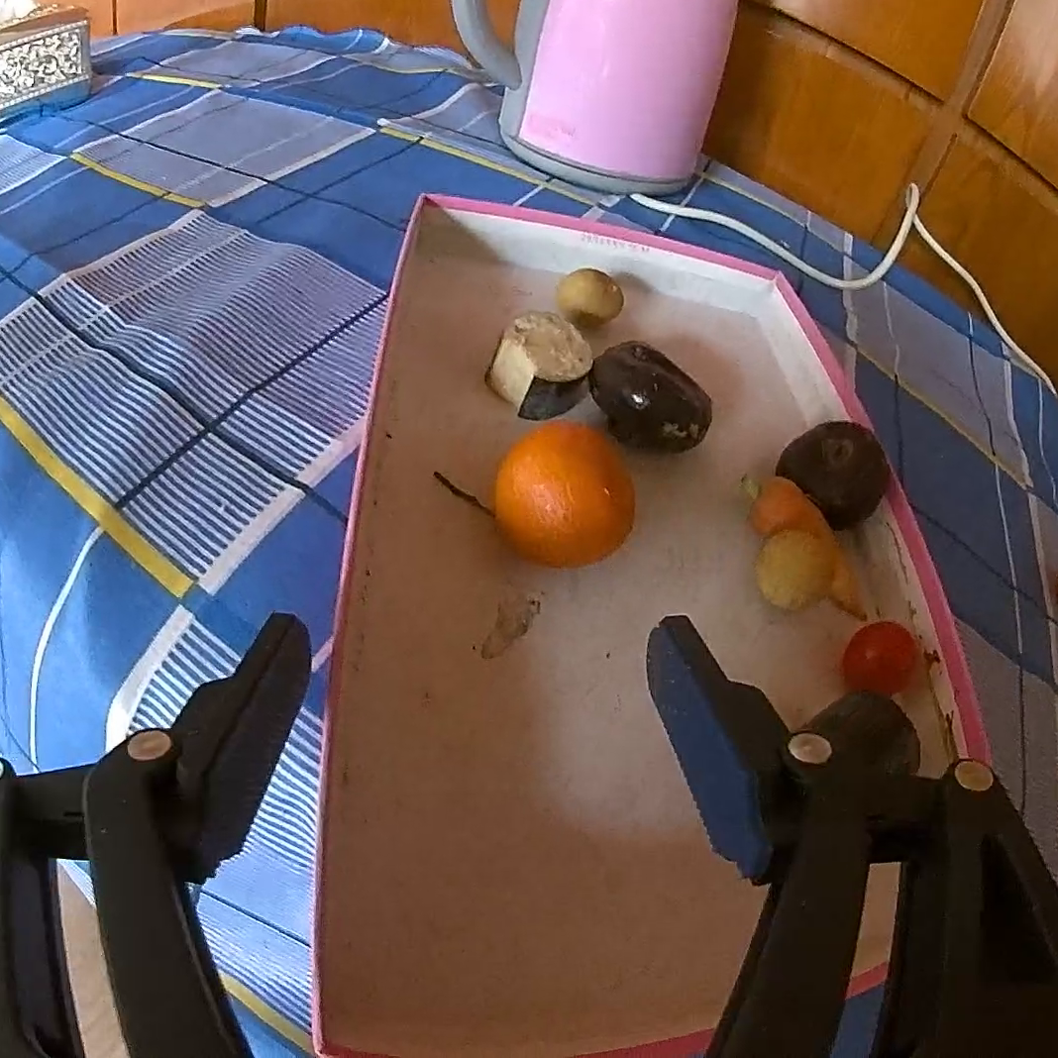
- Suppose a person claims the pink kettle is closer to the lens than the dark wrinkled fruit near (655, 407). Is that person wrong or right?
- Wrong
- With y measured upward from the image's bottom edge, is the y of the pink kettle less than the y of the dark wrinkled fruit near (655, 407)?
- No
- With 12 o'clock as straight ahead, which is closer to the direction of the tissue box near (33, 50) for a viewer at the camera looking where it looks: 9 o'clock or 3 o'clock?
- 9 o'clock
